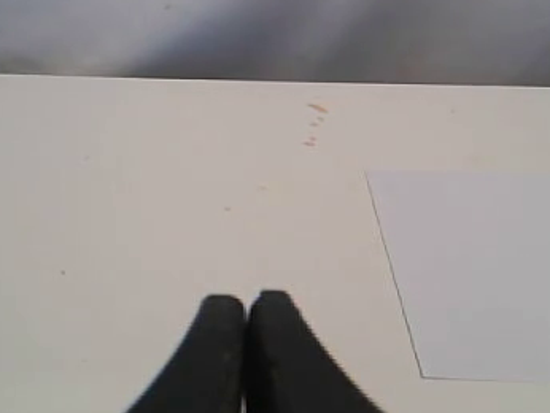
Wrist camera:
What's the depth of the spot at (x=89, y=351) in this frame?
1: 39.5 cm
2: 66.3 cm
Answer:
1
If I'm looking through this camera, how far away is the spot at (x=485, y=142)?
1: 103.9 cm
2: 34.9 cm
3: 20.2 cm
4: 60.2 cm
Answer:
4
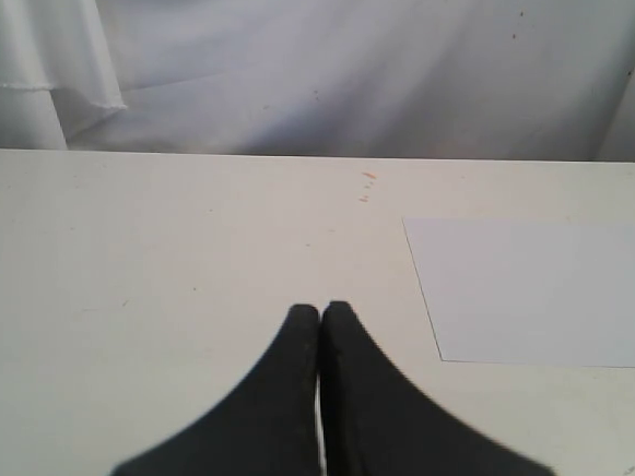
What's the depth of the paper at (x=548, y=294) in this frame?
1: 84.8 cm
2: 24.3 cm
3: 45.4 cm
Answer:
3
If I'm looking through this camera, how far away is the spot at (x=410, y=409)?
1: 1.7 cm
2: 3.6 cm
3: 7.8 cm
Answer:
3
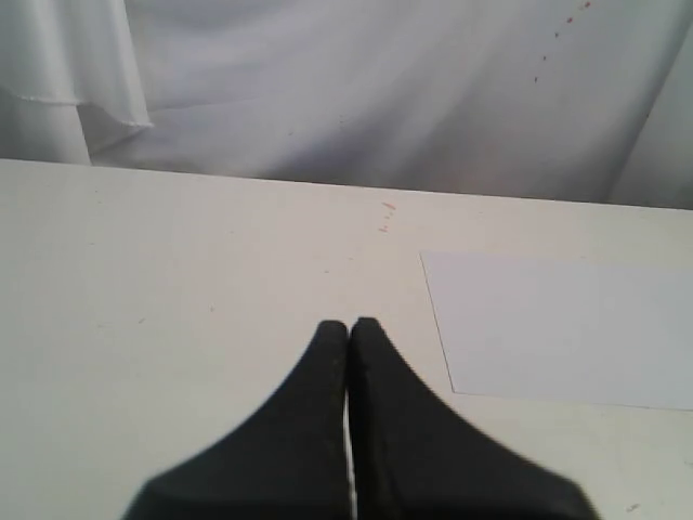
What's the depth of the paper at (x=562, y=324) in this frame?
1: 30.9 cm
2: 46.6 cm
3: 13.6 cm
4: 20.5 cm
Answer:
2
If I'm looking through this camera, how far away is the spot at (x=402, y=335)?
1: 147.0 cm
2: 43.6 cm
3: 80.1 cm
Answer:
2
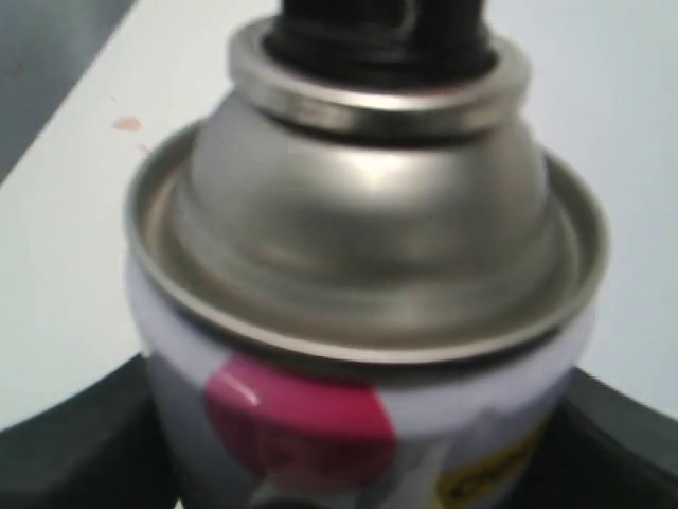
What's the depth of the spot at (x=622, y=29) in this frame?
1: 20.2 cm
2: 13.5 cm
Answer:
1
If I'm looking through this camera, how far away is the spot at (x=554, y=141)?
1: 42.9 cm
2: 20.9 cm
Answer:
2
